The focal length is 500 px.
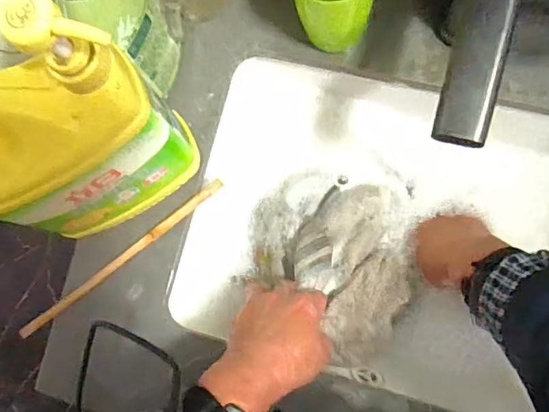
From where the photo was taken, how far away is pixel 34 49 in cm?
24.9

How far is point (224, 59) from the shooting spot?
49.7cm

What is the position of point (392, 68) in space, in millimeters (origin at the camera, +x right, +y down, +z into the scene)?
(108, -125, 483)

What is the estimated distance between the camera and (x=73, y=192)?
357mm

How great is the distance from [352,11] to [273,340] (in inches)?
10.95

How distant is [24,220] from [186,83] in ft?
0.681

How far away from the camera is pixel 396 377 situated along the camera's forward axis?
1.544 feet

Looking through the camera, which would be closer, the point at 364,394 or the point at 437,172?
the point at 364,394

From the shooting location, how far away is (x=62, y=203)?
36.5 centimetres

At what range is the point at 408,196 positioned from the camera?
546 millimetres

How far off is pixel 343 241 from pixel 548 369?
0.727 feet

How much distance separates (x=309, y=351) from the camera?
37.3cm

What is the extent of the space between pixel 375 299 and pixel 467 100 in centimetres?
22.8

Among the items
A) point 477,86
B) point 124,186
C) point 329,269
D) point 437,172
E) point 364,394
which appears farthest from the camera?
point 437,172

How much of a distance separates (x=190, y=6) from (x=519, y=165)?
35.7 cm

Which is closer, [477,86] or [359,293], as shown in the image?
[477,86]

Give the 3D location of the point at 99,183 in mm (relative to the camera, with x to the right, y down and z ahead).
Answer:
(-127, -16, 364)

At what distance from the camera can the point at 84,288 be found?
46.3cm

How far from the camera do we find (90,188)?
36.4 centimetres

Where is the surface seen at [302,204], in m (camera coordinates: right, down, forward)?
(0.029, 0.001, 0.528)

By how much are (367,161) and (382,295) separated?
145 mm

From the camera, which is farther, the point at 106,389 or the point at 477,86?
the point at 106,389

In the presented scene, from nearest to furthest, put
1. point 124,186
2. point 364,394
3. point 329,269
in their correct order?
point 124,186 < point 364,394 < point 329,269
